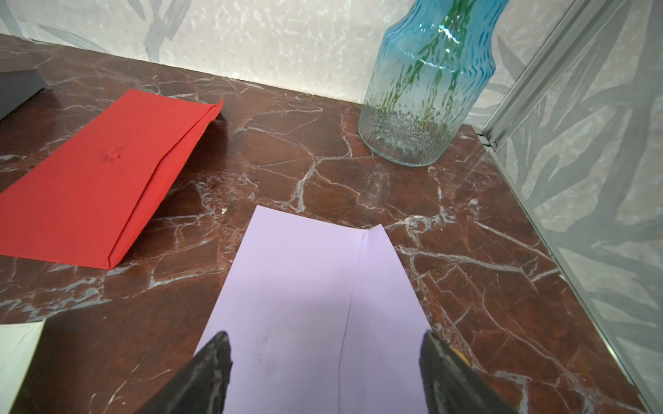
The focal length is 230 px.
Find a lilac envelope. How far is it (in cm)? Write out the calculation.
Location: (304, 286)
Endpoints: (213, 309), (422, 309)
Size in pixels = 422 - 213 = 209 px
Physical size ≈ 16.1 cm
Distance = focal length · physical size / size in pixels = 230 · 16.1 / 209 = 17.7 cm
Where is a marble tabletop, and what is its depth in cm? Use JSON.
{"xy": [484, 305], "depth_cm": 20.4}
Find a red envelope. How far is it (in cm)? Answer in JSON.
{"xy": [89, 179], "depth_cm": 21.1}
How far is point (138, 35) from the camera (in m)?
0.365
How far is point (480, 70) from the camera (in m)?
0.223
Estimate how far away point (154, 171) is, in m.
0.228
